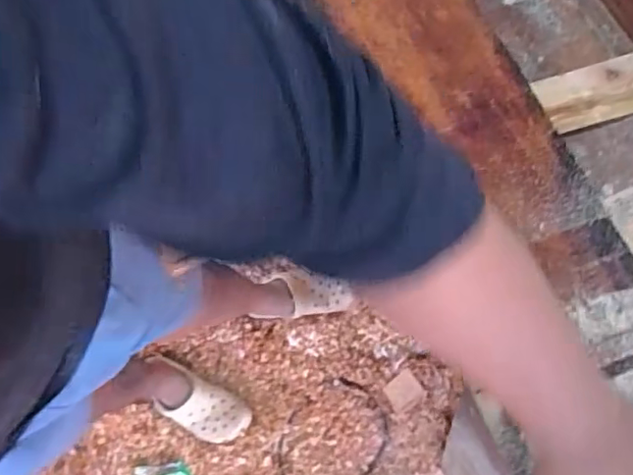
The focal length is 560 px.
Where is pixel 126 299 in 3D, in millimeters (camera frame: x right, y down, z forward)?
(-191, 63, 579)

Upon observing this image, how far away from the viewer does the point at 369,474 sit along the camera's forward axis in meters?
1.216

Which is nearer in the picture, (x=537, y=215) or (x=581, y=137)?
(x=537, y=215)

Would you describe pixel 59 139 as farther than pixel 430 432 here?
No

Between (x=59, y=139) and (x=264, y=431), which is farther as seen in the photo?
(x=264, y=431)

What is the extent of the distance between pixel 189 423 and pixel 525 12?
102.9cm

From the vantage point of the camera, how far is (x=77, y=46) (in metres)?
0.129

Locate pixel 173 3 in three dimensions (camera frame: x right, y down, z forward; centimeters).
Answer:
(-3.7, -6.0, 14.5)

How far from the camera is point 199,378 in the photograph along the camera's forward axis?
4.272 ft

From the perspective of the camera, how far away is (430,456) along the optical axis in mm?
1173

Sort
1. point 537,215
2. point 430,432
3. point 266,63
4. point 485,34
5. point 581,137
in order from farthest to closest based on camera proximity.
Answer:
point 430,432 > point 581,137 > point 485,34 > point 537,215 > point 266,63

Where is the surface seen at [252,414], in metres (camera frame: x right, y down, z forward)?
(-0.138, 0.388, 1.246)

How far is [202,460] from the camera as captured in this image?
1233 mm

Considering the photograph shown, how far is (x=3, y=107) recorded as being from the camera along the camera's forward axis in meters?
0.135

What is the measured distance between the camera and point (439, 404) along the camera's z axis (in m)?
1.164

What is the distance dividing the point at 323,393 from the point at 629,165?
825 millimetres

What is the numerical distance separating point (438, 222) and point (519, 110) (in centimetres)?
35.1

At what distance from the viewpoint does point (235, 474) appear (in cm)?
122.7

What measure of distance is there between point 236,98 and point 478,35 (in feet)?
1.527

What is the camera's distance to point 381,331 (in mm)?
1212

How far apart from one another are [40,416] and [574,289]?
1.604 ft

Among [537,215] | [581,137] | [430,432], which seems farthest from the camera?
[430,432]

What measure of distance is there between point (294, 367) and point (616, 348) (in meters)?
0.872
